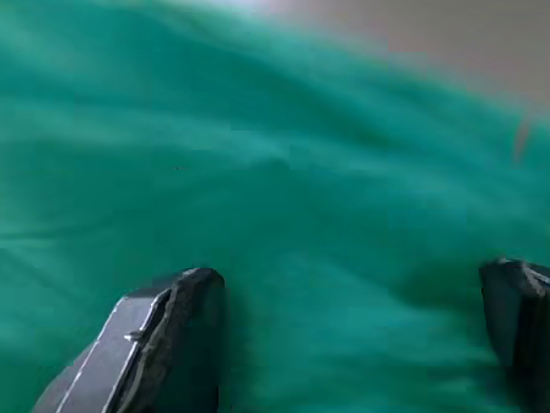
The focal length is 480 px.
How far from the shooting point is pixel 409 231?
0.348 feet

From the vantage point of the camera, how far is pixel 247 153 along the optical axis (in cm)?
11.5

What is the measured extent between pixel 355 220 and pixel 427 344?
1.23 inches

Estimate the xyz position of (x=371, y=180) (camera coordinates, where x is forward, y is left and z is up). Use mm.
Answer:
(113, -23, 6)

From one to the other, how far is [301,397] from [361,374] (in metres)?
0.01

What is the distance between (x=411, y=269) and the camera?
10.2 cm

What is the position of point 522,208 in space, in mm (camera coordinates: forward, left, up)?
(111, -60, 0)

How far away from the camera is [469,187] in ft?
0.37

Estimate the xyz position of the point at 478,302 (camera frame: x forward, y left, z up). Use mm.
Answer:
(98, -43, -21)

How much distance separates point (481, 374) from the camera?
88 mm

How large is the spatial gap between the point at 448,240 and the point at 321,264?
29mm

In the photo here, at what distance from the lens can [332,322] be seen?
0.10 metres

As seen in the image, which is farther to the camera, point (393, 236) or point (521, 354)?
point (393, 236)

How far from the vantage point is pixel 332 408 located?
8.6 centimetres

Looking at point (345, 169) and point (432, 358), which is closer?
point (432, 358)

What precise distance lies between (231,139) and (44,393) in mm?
71

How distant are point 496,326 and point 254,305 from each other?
48 millimetres

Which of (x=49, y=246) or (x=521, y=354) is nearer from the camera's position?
(x=521, y=354)

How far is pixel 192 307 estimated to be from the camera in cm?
7.7

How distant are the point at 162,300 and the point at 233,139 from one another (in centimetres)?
5.3

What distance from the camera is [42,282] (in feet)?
0.32
